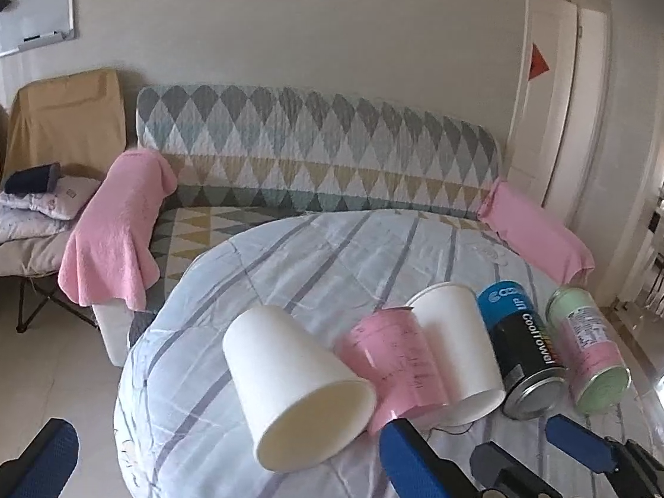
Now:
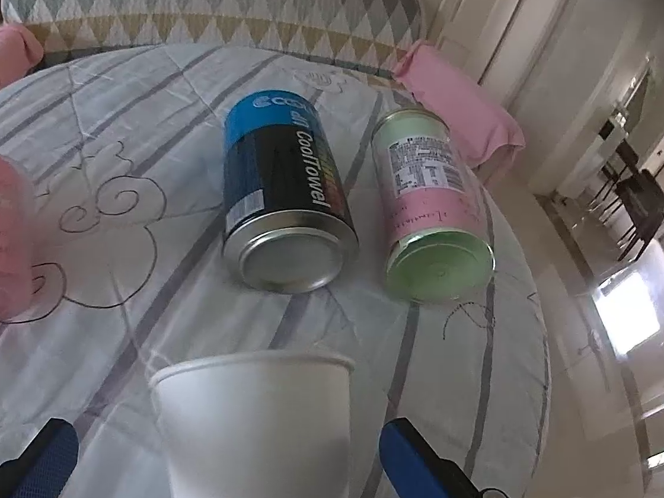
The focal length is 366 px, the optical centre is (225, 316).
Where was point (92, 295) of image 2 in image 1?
[450, 425]
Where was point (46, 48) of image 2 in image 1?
[180, 180]
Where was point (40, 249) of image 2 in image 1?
hidden
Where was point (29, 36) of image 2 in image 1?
[165, 165]
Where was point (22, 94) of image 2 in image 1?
[287, 245]
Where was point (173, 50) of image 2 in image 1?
[386, 222]
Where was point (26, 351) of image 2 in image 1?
hidden
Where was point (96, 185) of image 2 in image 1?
hidden
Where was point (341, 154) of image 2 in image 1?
hidden
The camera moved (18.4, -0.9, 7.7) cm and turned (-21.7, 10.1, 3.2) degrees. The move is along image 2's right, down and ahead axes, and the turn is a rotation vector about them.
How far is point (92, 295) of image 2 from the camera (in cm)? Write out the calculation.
Match in image 1: (450, 425)
Lens distortion: too large to triangulate
Estimated depth ~ 17.3 cm
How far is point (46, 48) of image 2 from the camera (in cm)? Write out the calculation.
Match in image 1: (180, 180)
Lens distortion: too large to triangulate
Estimated depth ~ 82.5 cm
